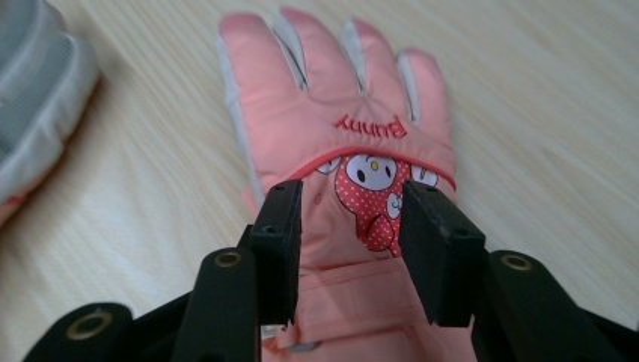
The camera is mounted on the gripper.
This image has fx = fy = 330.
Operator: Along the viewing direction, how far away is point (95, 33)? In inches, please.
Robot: around 7.9 in
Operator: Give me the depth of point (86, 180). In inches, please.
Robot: around 6.8 in
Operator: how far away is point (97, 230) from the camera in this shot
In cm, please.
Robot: around 16.5 cm
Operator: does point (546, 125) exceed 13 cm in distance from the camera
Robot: yes
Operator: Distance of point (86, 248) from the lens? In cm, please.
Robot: around 16.3 cm
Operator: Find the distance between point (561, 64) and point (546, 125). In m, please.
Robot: around 0.043 m
